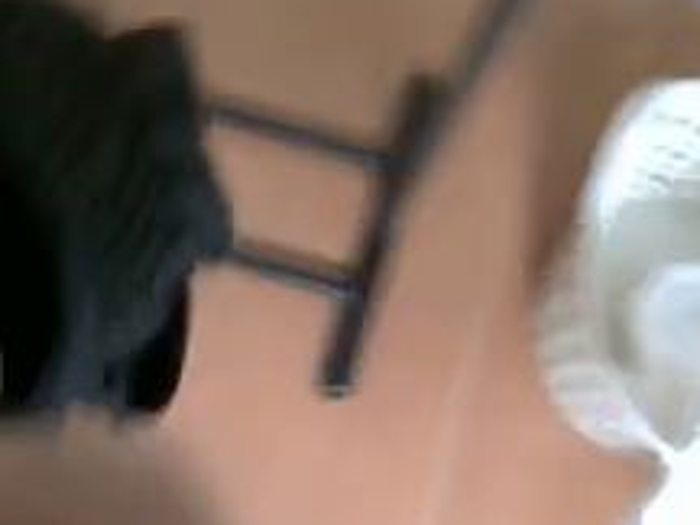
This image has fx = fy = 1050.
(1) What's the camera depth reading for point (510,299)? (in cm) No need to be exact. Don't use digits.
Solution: one hundred thirty-one centimetres
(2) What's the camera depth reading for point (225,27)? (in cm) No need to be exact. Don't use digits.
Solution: one hundred thirty-four centimetres
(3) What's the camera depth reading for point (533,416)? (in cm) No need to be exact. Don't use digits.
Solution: one hundred twenty-eight centimetres
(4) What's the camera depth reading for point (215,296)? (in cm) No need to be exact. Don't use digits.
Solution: one hundred twenty-seven centimetres
